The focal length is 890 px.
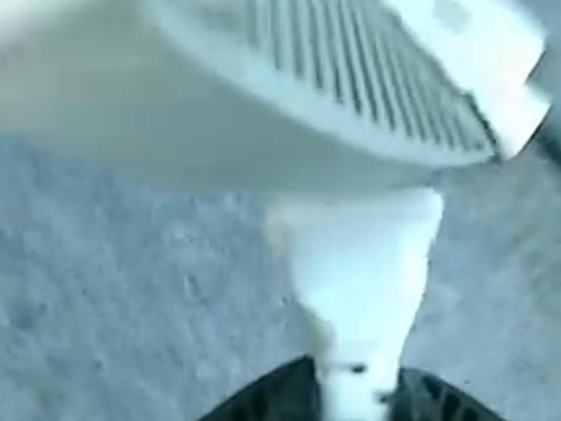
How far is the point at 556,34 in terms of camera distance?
17.6cm

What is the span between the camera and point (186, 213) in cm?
17.7

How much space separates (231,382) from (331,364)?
6.3 centimetres

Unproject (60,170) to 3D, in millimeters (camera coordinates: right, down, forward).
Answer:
(-41, -8, 177)

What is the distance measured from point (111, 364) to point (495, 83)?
9.1 cm

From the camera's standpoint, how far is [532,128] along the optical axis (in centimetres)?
17.2

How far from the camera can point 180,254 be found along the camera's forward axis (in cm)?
17.6

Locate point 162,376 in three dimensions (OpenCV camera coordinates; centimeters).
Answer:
(-2.2, 3.2, 17.5)

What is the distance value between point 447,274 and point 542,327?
0.02 m

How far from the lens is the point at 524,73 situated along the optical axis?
17.0 cm

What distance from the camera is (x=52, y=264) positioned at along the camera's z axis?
17.6 cm

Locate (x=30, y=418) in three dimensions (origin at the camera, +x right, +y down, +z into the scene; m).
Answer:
(-0.046, 0.039, 0.175)

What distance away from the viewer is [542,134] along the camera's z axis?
0.18m

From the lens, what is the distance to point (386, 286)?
11.2 cm

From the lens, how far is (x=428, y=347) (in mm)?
176
